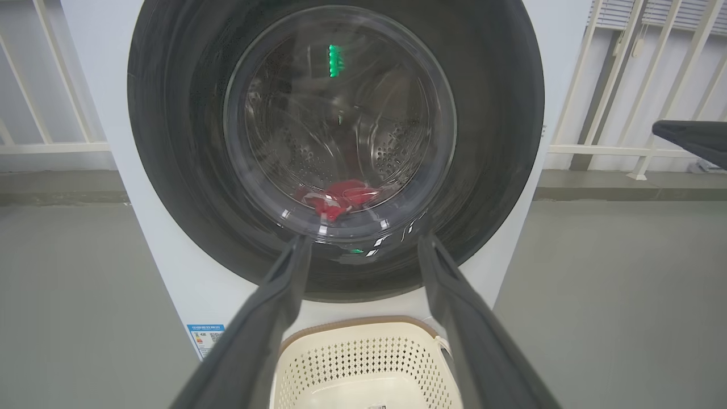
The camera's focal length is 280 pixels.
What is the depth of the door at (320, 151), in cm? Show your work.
Actual size ≈ 48.5 cm
Edge pixels: (138, 151), (535, 151)
Size in the image = 535 - 138 = 397 px
Depth = focal length * actual size / size in the image = 280 * 48.5 / 397 = 34.2 cm
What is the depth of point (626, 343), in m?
0.647
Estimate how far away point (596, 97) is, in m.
1.407
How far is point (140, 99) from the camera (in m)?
0.297
